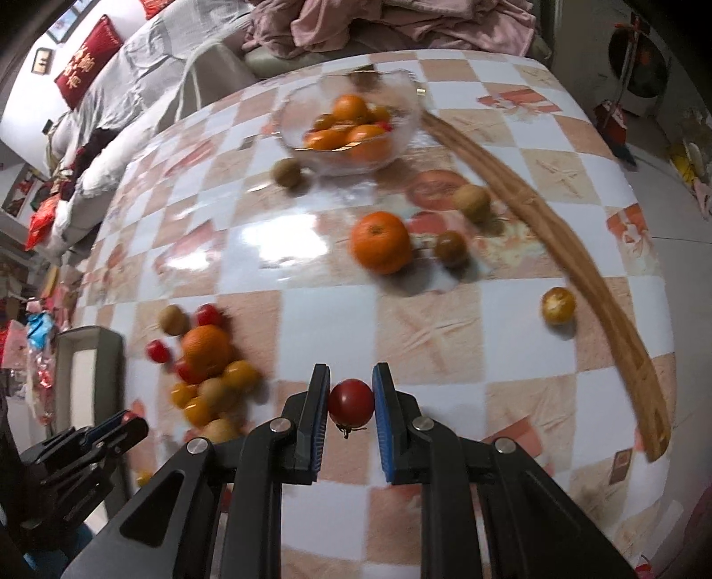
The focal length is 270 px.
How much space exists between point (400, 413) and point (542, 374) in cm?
11.3

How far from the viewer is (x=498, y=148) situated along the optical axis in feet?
0.604

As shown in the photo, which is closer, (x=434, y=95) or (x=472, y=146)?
(x=472, y=146)

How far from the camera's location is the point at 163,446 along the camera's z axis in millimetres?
181

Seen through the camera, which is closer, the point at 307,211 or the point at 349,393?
the point at 349,393

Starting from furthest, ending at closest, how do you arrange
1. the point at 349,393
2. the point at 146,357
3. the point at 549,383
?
the point at 146,357 → the point at 549,383 → the point at 349,393

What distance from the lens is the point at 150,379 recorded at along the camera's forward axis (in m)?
0.205

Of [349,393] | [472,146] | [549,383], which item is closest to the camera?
[349,393]

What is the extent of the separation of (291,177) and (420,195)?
0.106 m

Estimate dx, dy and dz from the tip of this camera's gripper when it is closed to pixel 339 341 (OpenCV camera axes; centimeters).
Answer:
(-0.7, -1.3, 4.2)

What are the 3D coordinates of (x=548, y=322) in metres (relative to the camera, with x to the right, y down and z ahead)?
(0.120, 0.011, 0.133)

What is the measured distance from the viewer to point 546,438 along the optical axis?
118 millimetres

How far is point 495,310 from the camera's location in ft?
0.496

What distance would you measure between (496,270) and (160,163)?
500 millimetres

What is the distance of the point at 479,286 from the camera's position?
158mm

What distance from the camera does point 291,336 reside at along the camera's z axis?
18.0 cm

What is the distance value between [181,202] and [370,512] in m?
0.357

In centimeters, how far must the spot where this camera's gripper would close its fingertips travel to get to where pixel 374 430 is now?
4.4

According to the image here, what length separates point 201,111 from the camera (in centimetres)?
34.3

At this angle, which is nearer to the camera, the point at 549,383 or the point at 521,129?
the point at 549,383

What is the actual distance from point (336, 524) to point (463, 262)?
0.623ft

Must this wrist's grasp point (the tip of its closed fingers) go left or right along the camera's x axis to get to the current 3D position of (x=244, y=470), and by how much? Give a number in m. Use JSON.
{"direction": "left", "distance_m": 0.026}

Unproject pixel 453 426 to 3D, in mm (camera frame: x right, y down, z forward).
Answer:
(60, 70, 138)

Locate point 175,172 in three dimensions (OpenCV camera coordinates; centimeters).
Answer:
(-25.1, -19.1, 30.3)

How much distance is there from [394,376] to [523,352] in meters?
0.081

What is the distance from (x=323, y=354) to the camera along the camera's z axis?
0.561ft

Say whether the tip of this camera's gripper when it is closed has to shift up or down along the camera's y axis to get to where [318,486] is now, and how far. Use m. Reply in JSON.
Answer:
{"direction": "down", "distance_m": 0.079}
